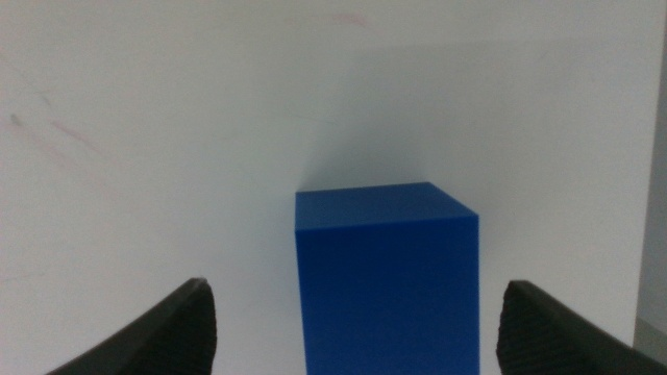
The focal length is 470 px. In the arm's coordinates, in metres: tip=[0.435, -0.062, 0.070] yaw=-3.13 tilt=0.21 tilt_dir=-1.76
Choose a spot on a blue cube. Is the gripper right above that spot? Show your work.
Blue cube: pixel (388, 275)
Spot straight below the gripper: (355, 294)
Gap right in the picture ≈ 0.009 m
Gap up in the picture ≈ 0.005 m
Picture right, in the arm's axes = (cos(yaw), sin(yaw)) = (cos(-3.13), sin(-3.13)) = (-1.000, -0.012)
Picture up, in the arm's axes = (-sin(yaw), cos(yaw)) = (0.012, -1.000)
Move = gap right * picture right + gap up * picture up = 0.009 * (-1.000, -0.012) + 0.005 * (0.012, -1.000) = (-0.009, -0.005) m
Goal = tip + move = (0.435, -0.062) + (-0.009, -0.005) = (0.426, -0.067) m
Length of the move = sqrt((-0.009)^2 + (-0.005)^2) = 0.010 m
Lined up (within 0.02 m)? 0.010 < 0.02, so yes
